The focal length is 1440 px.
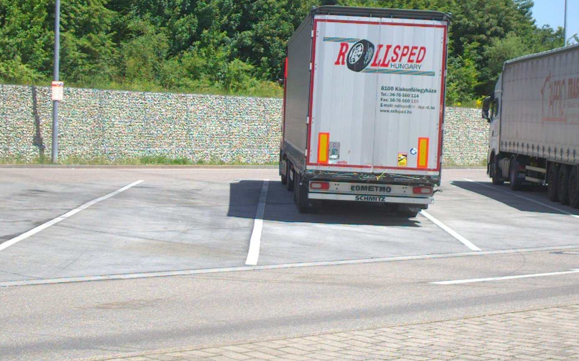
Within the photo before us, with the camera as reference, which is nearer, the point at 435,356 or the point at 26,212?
the point at 435,356

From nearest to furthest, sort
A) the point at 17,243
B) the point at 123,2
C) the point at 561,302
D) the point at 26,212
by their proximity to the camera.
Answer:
the point at 561,302 → the point at 17,243 → the point at 26,212 → the point at 123,2

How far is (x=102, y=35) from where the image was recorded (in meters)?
52.7

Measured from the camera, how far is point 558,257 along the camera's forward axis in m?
21.2

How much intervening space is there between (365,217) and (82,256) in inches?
412

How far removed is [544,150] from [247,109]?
17.5m

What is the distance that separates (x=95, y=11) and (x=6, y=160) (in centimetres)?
908

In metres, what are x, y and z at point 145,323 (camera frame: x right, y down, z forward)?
(-1.22, 1.21, 12.22)

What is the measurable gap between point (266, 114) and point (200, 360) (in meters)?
46.7

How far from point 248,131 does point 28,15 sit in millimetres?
9469

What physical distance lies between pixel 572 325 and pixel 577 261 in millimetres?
8843

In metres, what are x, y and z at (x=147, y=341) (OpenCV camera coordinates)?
(-1.08, 1.22, 10.92)

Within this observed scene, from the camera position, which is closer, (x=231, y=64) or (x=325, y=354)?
(x=325, y=354)

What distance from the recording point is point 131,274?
1743 cm

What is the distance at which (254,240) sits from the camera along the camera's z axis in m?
22.5

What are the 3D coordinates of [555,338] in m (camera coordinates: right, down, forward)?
(2.00, 1.18, 10.80)

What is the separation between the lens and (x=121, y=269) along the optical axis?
17862 millimetres

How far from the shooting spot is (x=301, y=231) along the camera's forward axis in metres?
24.6

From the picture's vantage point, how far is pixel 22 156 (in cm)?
4731

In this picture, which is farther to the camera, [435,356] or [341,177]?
[341,177]

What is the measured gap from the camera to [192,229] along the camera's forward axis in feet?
79.1

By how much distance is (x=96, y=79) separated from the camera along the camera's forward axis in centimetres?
5163

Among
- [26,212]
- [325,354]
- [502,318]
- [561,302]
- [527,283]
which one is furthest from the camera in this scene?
[26,212]
